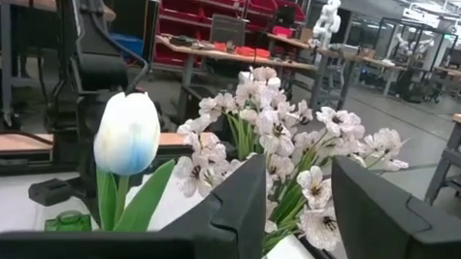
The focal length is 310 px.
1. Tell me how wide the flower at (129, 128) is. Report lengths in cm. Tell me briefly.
Best guess: 3.2 centimeters.
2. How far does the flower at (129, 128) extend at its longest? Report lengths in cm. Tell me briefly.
Roughly 4.6 centimeters.
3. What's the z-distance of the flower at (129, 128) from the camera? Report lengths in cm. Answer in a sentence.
I'd estimate 16.6 centimeters.
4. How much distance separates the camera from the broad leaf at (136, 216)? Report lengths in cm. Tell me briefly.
Somewhere near 16.1 centimeters.
